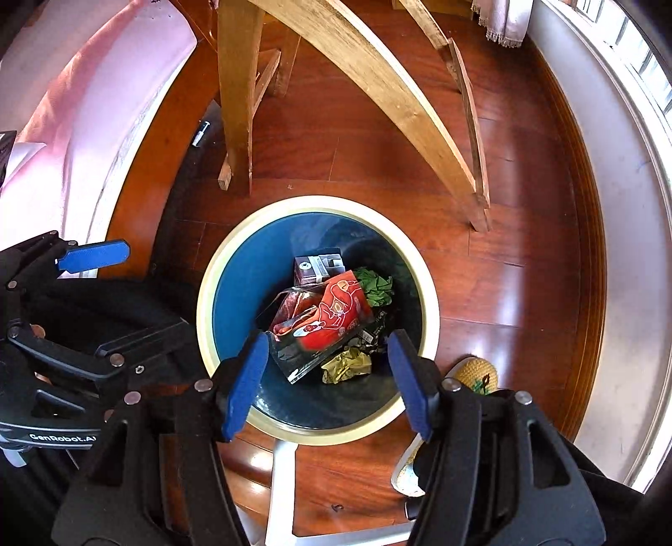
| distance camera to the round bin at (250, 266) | 298 mm. |
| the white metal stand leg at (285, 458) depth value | 342 mm. |
